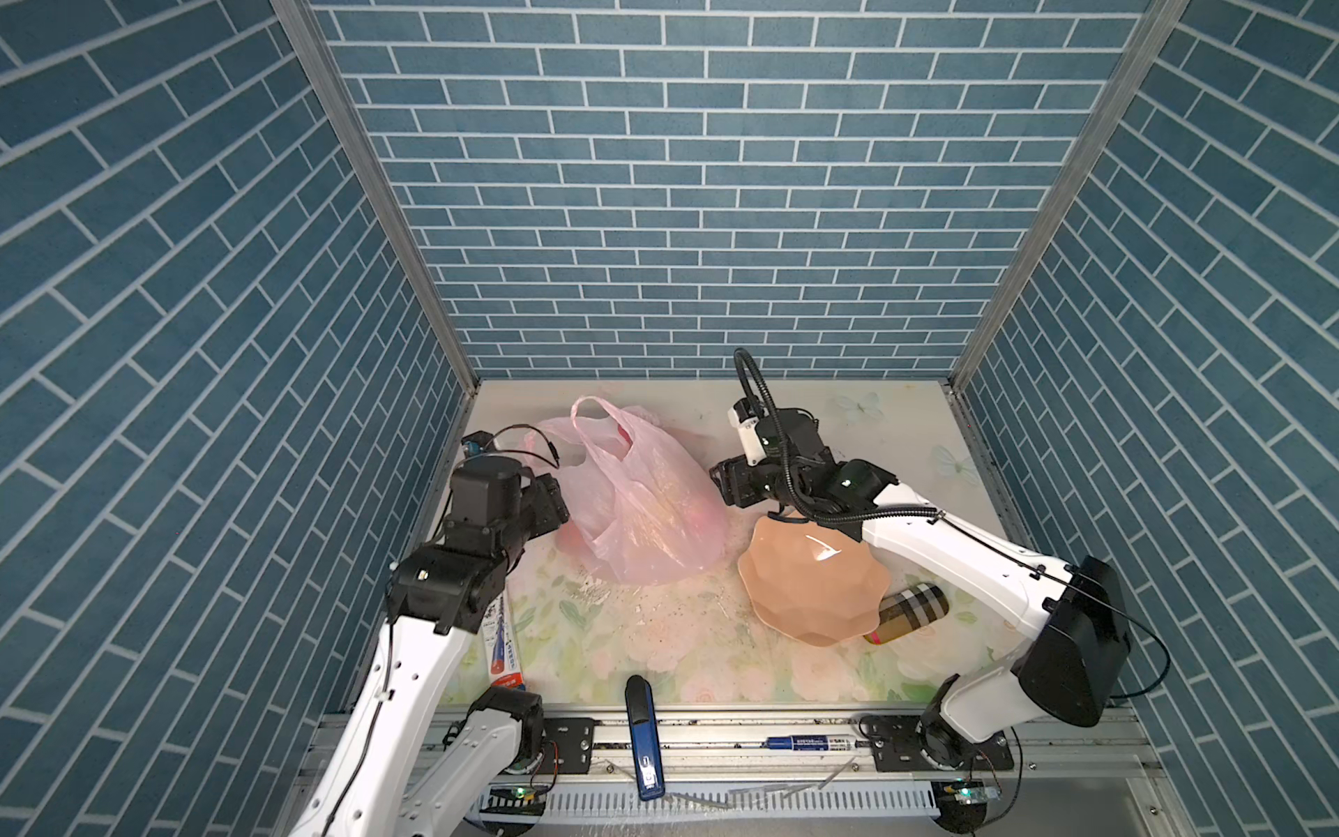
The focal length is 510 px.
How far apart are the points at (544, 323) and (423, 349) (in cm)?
25.0
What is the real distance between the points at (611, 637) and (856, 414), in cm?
71.1
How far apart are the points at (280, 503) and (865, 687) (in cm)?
89.4
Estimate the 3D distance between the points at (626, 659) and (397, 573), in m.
0.463
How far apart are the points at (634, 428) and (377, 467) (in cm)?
47.6
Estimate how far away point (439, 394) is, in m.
1.140
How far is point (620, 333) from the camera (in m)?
1.170
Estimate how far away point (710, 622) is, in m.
0.874
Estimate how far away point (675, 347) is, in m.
1.198
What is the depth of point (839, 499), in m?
0.568
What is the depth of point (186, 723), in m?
0.565
